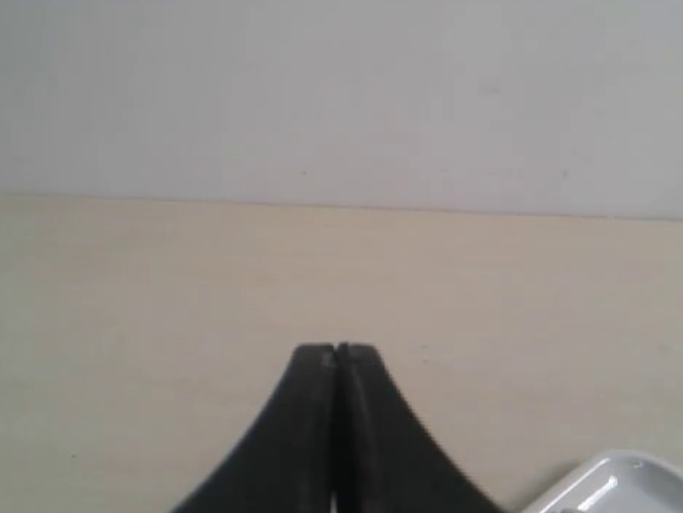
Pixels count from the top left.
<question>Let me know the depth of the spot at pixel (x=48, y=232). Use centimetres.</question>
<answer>63.2 cm from the camera.</answer>
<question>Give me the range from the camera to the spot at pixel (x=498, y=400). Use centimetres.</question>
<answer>Depth: 45.9 cm.</answer>
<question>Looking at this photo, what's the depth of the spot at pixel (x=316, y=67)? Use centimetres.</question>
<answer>Around 62.7 cm.</answer>
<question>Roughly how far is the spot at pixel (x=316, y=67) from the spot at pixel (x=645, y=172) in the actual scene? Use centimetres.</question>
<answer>approx 32.4 cm</answer>
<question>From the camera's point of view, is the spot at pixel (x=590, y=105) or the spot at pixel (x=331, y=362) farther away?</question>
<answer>That's the spot at pixel (x=590, y=105).</answer>
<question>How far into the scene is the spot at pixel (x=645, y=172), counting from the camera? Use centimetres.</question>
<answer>Estimated at 67.7 cm.</answer>
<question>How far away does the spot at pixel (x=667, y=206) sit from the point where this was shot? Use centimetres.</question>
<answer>69.5 cm from the camera.</answer>
